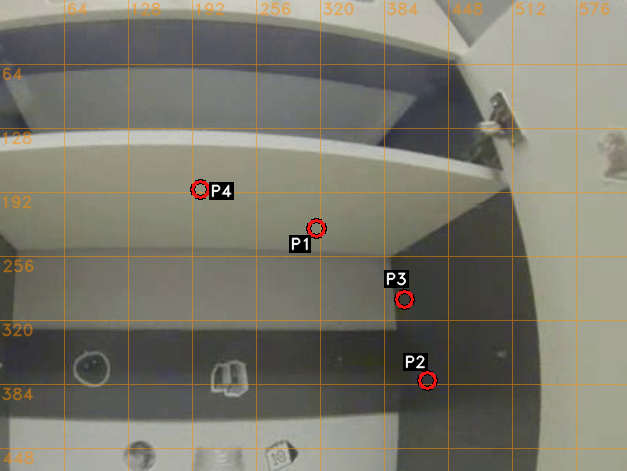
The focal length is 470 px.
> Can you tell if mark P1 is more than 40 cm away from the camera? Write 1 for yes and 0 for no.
1
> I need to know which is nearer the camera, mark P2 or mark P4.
mark P4
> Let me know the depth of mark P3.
62.6 cm
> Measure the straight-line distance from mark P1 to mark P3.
17.7 cm
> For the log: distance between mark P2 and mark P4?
36.9 cm
